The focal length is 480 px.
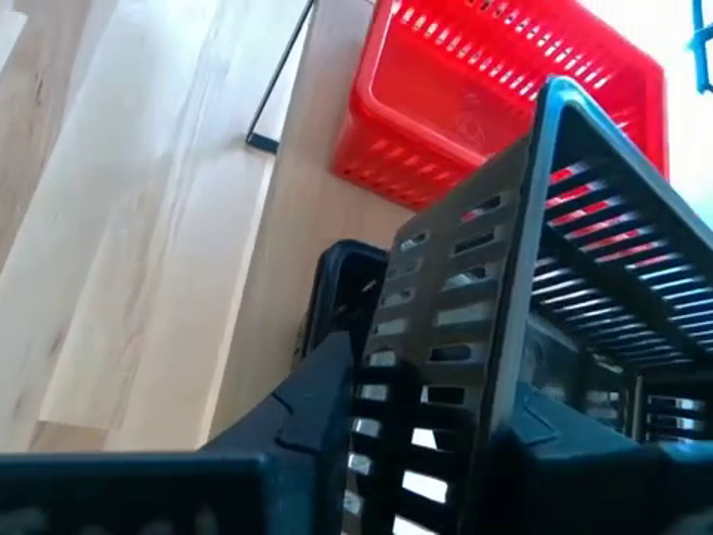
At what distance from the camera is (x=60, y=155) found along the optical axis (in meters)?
0.307

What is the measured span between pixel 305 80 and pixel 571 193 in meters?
0.145

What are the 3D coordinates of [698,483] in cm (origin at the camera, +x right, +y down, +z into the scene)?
(2.6, 1.6, 3.6)

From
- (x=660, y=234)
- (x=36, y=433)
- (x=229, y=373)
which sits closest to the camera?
(x=660, y=234)

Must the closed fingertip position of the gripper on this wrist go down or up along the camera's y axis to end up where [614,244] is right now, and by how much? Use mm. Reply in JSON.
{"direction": "up", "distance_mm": 26}

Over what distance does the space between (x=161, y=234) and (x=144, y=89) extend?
0.109 m

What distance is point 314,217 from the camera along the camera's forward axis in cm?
21.1

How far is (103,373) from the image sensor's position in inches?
11.35

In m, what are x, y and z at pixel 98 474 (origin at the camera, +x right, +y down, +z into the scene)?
(-0.019, 0.015, 0.034)

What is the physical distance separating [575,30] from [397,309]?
10.24 inches

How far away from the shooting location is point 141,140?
33.3 cm

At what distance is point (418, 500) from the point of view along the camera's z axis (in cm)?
8.4

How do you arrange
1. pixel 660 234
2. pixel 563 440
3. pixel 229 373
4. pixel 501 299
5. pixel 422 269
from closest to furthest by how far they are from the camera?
pixel 563 440, pixel 501 299, pixel 422 269, pixel 660 234, pixel 229 373

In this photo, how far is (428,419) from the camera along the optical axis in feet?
0.292

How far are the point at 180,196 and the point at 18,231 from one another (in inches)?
3.91

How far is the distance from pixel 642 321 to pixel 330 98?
0.169m

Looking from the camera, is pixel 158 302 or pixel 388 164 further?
pixel 158 302

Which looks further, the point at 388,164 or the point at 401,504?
the point at 388,164

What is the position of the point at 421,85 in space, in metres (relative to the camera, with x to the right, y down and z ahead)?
(0.038, -0.108, 0.288)

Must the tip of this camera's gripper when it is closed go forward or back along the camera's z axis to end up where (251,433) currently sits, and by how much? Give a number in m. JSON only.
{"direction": "back", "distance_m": 0.048}

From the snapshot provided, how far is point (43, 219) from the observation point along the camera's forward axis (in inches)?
11.55

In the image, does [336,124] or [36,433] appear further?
[36,433]

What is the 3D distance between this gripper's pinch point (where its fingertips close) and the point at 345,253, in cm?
6.0

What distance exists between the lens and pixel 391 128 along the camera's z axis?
0.603ft

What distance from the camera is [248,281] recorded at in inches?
7.61

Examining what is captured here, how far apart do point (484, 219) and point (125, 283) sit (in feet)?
0.894

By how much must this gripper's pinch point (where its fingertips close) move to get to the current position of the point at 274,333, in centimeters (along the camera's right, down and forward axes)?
(-4.1, 0.7, 8.0)
